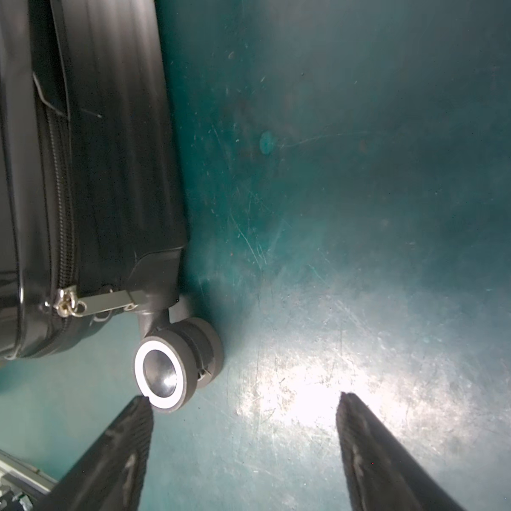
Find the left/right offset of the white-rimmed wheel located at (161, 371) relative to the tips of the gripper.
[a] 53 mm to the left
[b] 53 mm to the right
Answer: a
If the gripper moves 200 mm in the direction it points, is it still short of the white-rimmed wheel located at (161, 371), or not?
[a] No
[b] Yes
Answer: a
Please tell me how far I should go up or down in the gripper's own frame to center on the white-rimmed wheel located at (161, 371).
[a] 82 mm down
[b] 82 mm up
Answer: a
